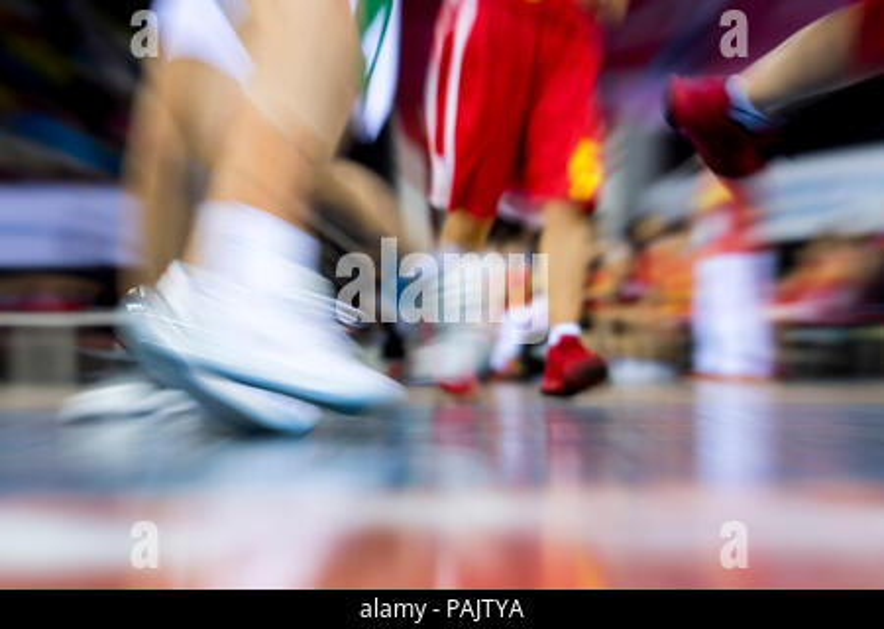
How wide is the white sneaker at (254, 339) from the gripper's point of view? 0.12 m
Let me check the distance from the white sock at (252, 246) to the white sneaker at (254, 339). 0.09 m
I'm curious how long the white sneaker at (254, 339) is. 0.28 m
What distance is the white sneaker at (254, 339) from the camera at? 1.19 m
